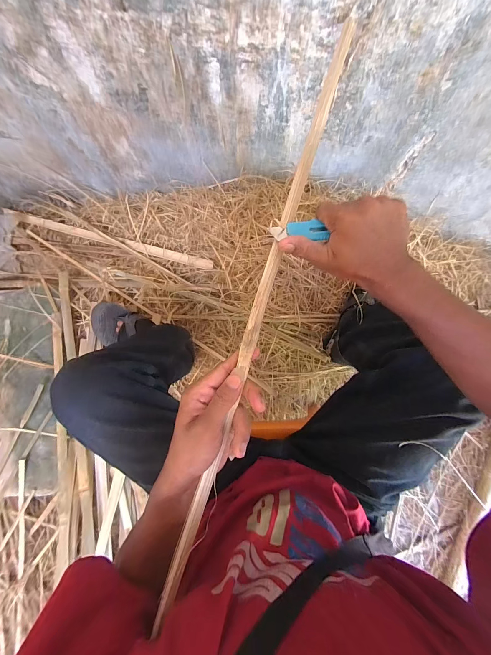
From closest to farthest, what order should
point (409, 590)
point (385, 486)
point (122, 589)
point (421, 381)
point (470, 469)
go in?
point (409, 590) → point (122, 589) → point (421, 381) → point (385, 486) → point (470, 469)

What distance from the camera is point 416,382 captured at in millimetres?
366

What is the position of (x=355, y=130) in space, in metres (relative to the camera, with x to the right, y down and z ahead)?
(0.222, -0.395, 0.549)

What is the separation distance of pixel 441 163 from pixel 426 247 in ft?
0.75

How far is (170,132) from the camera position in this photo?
2.007 ft

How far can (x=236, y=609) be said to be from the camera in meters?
0.23

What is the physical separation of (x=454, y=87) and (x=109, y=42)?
1.871 ft

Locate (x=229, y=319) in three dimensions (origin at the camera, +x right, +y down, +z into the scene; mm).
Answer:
(-45, -22, 790)

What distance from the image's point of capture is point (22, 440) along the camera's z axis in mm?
731

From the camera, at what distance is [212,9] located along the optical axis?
0.39m

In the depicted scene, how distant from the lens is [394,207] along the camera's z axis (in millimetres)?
274

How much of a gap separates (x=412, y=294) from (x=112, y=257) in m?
0.87

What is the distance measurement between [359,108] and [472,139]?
23.5cm

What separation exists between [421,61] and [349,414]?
0.56 meters

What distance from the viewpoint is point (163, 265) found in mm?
848

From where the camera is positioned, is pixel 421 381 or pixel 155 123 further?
pixel 155 123

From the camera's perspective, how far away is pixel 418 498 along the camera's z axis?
781 mm

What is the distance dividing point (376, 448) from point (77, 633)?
0.40m

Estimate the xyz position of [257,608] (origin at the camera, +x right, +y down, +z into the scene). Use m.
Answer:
(0.010, 0.236, 0.230)

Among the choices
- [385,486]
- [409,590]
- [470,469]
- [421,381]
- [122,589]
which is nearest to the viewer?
[409,590]

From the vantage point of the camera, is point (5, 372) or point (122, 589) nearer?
point (122, 589)

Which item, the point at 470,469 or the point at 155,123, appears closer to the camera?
the point at 155,123

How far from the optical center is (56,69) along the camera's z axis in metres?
0.50
